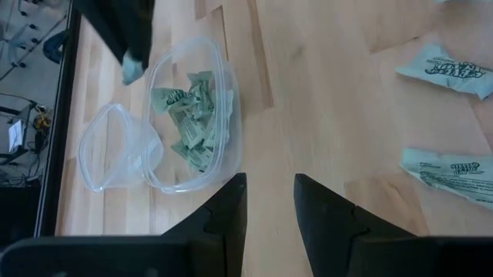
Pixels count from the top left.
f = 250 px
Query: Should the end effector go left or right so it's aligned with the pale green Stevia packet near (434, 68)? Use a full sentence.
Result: With respect to the fingers, the pale green Stevia packet near (434, 68) is located on the right.
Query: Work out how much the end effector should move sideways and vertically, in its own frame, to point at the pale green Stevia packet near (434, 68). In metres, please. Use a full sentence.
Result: Aligning the claw with the pale green Stevia packet near (434, 68) in the gripper's own frame takes 0.113 m right and 0.045 m up.
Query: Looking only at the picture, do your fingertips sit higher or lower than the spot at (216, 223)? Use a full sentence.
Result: In the picture, the fingertips appear higher than the spot at (216, 223).
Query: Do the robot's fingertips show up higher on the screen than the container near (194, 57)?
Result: No.
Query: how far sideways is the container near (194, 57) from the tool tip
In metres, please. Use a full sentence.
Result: In the left-right direction, the container near (194, 57) is displaced from the claw by 0.077 m left.
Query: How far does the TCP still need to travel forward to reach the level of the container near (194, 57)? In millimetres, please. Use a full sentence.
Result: The approach depth from the fingertips to the container near (194, 57) is about 225 mm.
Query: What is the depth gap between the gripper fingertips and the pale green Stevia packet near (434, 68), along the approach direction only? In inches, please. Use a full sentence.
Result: The gripper's remaining advance to be level with the pale green Stevia packet near (434, 68) is 2.9 in.
